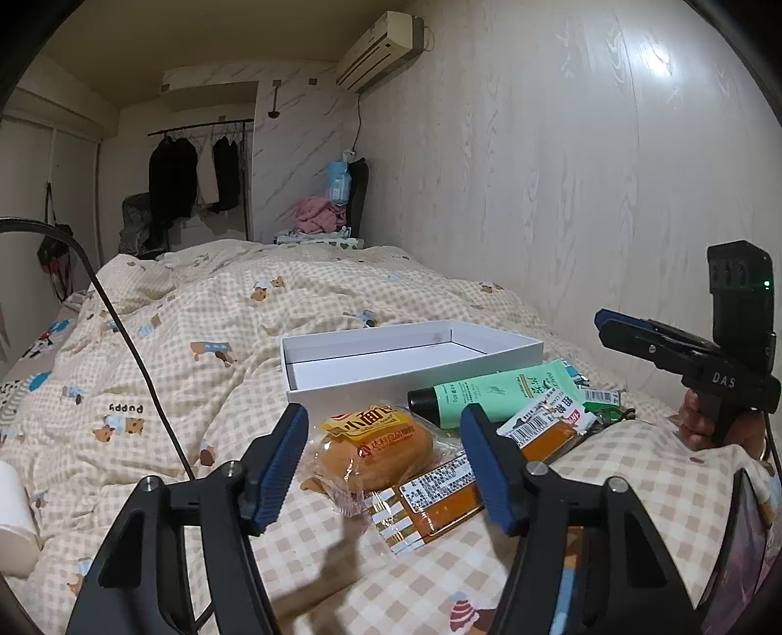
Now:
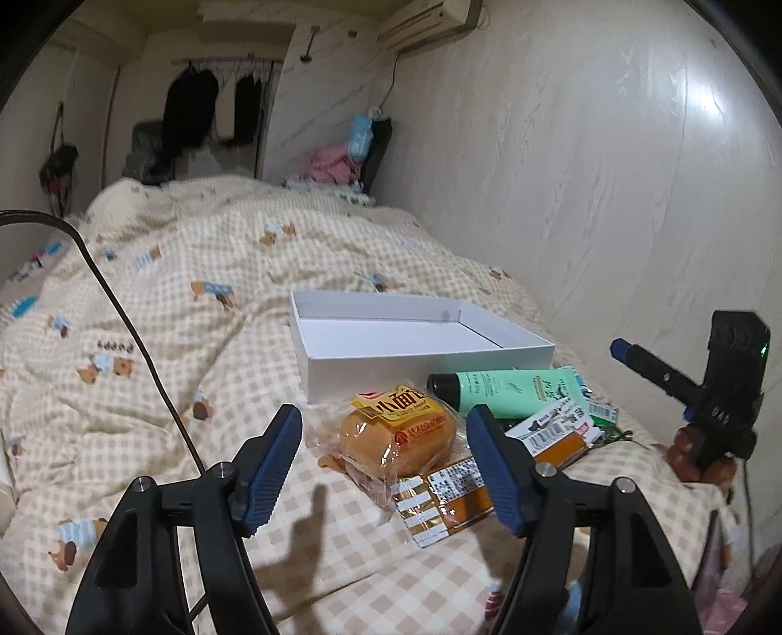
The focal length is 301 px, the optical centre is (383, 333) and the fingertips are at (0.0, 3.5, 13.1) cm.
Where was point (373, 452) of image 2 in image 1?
[341, 469]
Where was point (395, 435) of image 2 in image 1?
[358, 449]
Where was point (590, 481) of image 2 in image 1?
[581, 477]
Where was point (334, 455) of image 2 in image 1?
[315, 478]
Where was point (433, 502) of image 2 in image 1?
[406, 512]
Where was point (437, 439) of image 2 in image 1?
[407, 450]
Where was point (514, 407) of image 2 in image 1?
[497, 409]
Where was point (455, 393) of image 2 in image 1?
[435, 405]
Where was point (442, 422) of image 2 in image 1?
[409, 433]
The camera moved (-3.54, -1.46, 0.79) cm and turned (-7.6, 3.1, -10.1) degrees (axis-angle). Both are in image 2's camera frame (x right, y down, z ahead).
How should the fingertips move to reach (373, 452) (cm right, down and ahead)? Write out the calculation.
Same point in image 1: (341, 469)
Lens distortion: too large to triangulate
Depth by eye ≈ 14.2 cm
Right of the camera ≈ -0.5 cm
Down from the camera ≈ 5.9 cm
From the fingertips = (right, down, depth) - fingertips = (-0.5, 5.9, 14.2) - (0.0, 3.5, 13.1) = (-0.5, 2.4, 1.1) cm
Between the fingers? no
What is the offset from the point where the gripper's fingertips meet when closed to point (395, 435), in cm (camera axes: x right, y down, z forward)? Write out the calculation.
Same point in image 1: (358, 449)
Lens distortion: small
Without the rotation = (358, 449) rotated by (7.6, -3.1, 10.1) degrees = (327, 399)
Disparity in x = 327 - 395 = -68 px
Pixels from centre = 327 - 383 = -56 px
Depth = (focal length * move right - pixels from centre * move ahead) / disparity = (301 * (-3.54) - (-56) * 0.79) / (-68) = (-1065.54 - (-44.24)) / (-68) = -1021.3 / (-68) = 15.0 cm
Right of the camera ≈ 0.7 cm
Down from the camera ≈ 5.3 cm
From the fingertips = (right, down, depth) - fingertips = (0.7, 5.3, 15.0) - (0.0, 3.5, 13.1) = (0.7, 1.8, 1.9) cm
Between the fingers? no
